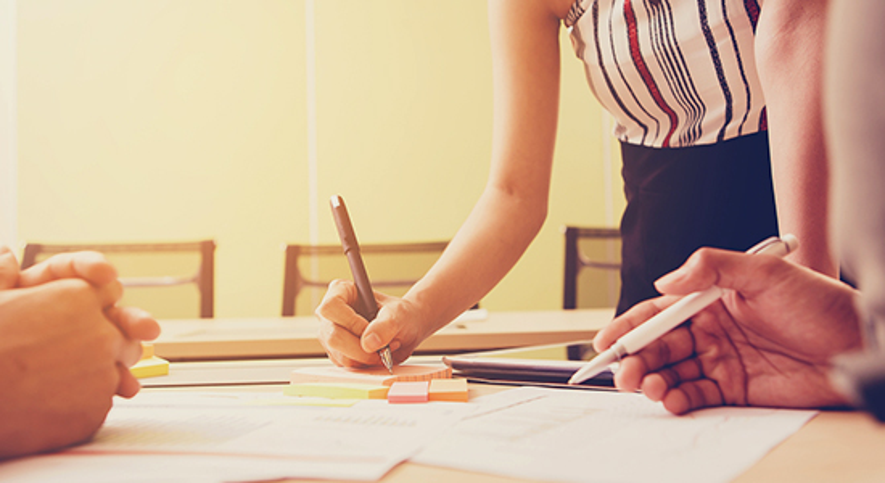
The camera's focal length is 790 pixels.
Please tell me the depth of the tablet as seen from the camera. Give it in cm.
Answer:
51.3
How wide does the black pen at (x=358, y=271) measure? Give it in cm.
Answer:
1.0
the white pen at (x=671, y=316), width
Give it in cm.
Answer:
1.0
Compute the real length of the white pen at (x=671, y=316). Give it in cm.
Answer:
13.4
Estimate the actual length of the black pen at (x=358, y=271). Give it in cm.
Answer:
13.5
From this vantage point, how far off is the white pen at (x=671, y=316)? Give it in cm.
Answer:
39.1
